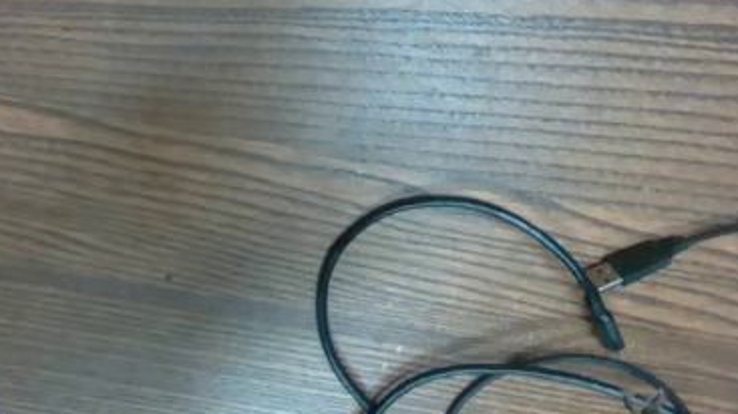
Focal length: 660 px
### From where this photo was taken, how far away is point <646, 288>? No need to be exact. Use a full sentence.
From the lens, point <646, 288> is about 0.32 meters away.

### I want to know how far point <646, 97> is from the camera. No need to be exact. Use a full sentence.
Point <646, 97> is at a depth of 0.30 meters.

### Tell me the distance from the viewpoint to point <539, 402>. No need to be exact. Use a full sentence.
Along the camera's viewing axis, point <539, 402> is 0.33 meters out.

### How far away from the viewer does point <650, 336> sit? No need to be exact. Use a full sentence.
The photo places point <650, 336> at a depth of 0.33 meters.

